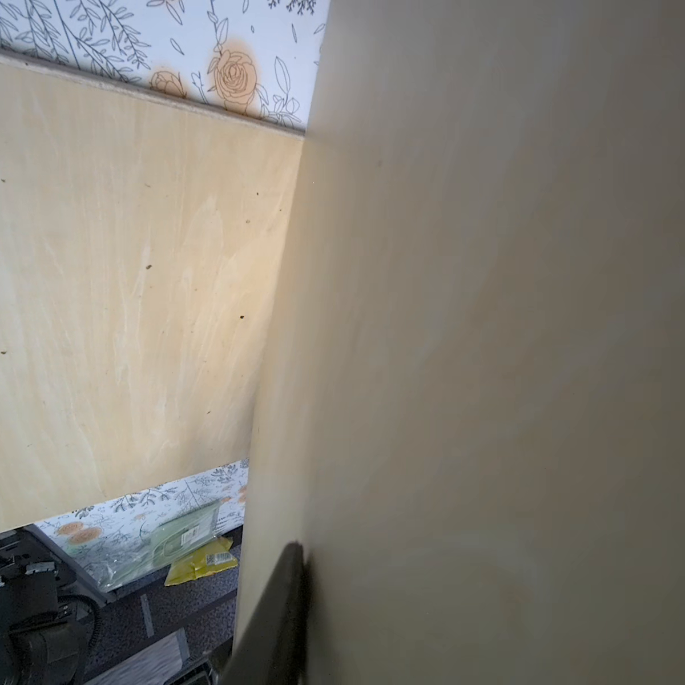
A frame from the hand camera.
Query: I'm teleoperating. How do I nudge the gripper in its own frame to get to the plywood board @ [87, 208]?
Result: Left 0.155 metres, then up 0.049 metres, then forward 0.184 metres
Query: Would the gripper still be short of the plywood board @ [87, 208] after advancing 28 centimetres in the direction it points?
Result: No
